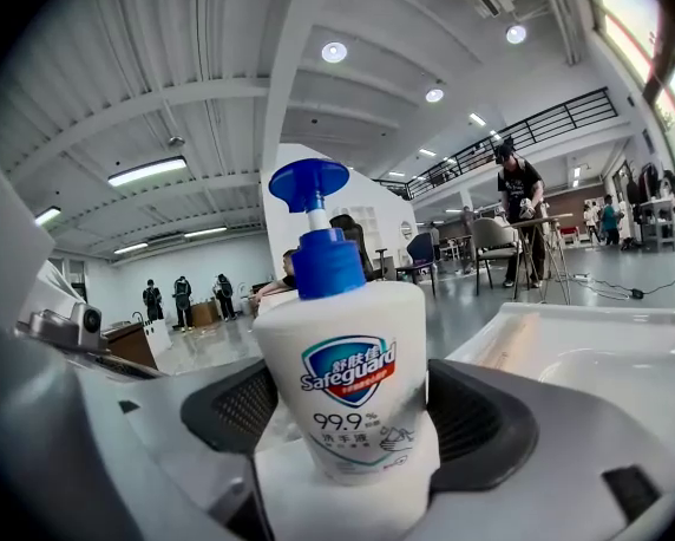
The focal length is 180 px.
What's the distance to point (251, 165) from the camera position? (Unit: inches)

104.3 in

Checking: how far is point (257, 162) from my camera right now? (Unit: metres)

2.597 m

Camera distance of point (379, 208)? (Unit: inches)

167.2 in

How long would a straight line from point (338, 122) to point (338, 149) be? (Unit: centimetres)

139.8 cm

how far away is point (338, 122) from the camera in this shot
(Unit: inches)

211.0 in

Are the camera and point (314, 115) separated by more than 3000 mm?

Yes

